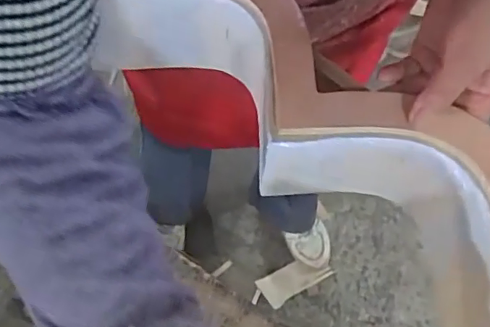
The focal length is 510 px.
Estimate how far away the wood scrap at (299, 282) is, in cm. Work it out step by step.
Edge pixels: (269, 303), (328, 265)
True span ≈ 16.7 cm
Span in the image = sqrt((328 - 269)^2 + (303 - 265)^2) = 70 px
Distance from the camera = focal length * true span / span in the image = 510 * 16.7 / 70 = 121.7 cm
